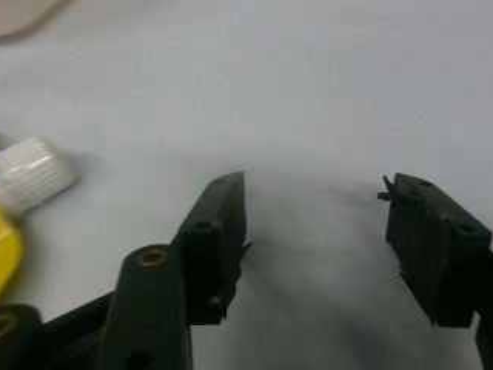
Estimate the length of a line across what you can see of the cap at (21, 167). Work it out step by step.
Actual size ≈ 2.2 cm
Edge pixels: (11, 145), (39, 202)
Size in the image = √((39 − 11)² + (202 − 145)²) = 64 px
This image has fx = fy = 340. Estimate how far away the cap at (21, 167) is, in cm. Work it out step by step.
Depth = focal length × actual size / size in the image = 340 × 2.2 / 64 = 11.7 cm
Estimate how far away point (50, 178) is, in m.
0.12
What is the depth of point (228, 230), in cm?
8.0
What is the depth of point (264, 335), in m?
0.11
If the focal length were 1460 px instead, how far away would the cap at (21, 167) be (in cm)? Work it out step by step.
Depth = focal length × actual size / size in the image = 1460 × 2.2 / 64 = 50.2 cm
